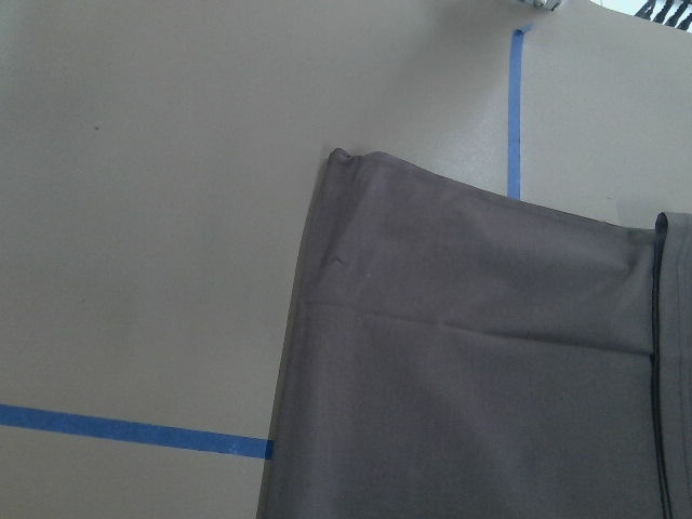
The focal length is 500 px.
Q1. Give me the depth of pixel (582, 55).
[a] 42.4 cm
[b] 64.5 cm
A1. a

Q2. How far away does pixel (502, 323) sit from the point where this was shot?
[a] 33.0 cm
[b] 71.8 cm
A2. a

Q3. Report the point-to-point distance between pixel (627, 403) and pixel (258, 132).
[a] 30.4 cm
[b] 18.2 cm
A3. a

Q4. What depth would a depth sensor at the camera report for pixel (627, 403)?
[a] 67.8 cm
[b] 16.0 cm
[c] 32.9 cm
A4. c

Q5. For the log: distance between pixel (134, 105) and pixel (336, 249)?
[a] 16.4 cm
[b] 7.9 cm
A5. a

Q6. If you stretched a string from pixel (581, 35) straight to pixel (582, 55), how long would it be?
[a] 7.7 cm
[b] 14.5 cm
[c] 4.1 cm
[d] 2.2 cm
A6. d

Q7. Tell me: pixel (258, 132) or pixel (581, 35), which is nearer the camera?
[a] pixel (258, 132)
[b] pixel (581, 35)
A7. a

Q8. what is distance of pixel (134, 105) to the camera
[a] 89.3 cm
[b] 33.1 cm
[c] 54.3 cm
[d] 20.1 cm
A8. b

